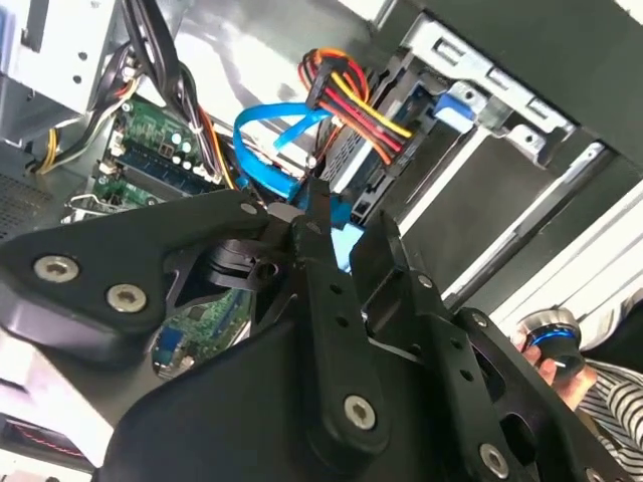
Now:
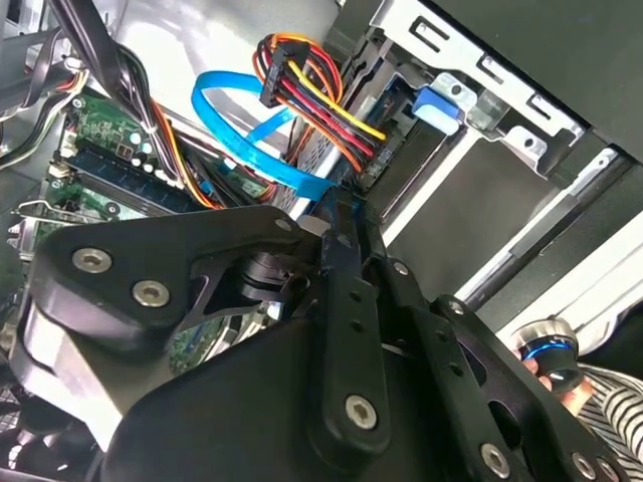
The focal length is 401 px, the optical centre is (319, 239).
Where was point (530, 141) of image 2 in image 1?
[530, 137]
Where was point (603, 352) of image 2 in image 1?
[607, 347]
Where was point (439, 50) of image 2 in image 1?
[456, 64]
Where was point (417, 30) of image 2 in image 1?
[439, 48]
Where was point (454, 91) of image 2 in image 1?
[467, 97]
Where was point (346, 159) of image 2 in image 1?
[376, 153]
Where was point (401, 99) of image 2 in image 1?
[424, 104]
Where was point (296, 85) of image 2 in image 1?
[337, 92]
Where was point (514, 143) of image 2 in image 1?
[517, 139]
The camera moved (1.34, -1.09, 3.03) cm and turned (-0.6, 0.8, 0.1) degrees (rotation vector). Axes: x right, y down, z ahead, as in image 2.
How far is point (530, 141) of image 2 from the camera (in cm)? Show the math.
Same point in image 1: (530, 137)
Lens distortion: small
With the camera's turn undone = (530, 137) rotated by (0.6, -0.8, -0.1) degrees = (523, 133)
Disparity in y = 133 - 141 = -8 px, too small to triangulate
Estimated depth: about 14.6 cm
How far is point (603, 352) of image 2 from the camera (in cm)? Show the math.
Same point in image 1: (607, 347)
Lens distortion: small
With the camera's turn undone = (607, 347) rotated by (0.6, -0.8, -0.1) degrees = (598, 341)
Disparity in y = 341 - 352 = -11 px
Pixels from centre = 341 - 239 = 102 px
Depth = (focal length * move down - pixels from centre * move ahead) / disparity = (401 * (-1.09) - 102 * 3.03) / (-11) = (-437.09 - 309.06) / (-11) = -746.15 / (-11) = 67.8 cm
